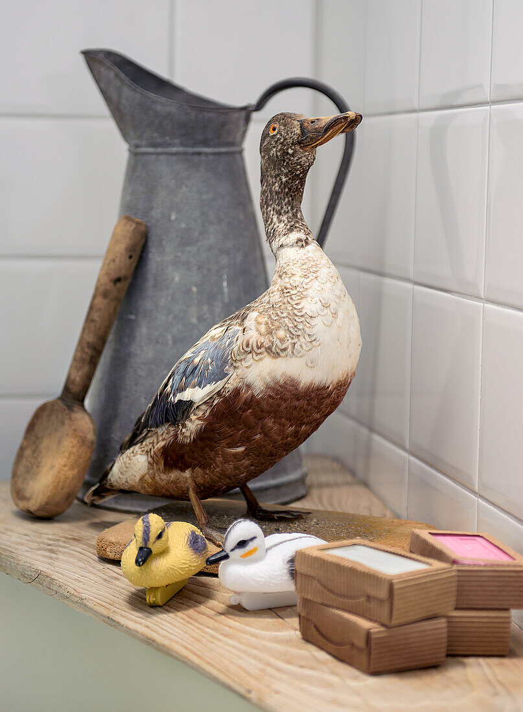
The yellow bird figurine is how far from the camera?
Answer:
90.6 cm from the camera.
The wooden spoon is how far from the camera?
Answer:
111.3 cm from the camera.
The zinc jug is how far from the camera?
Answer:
111.5 cm from the camera.
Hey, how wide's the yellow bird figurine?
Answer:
Something like 6.1 cm.
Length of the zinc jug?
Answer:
Roughly 38.9 cm.
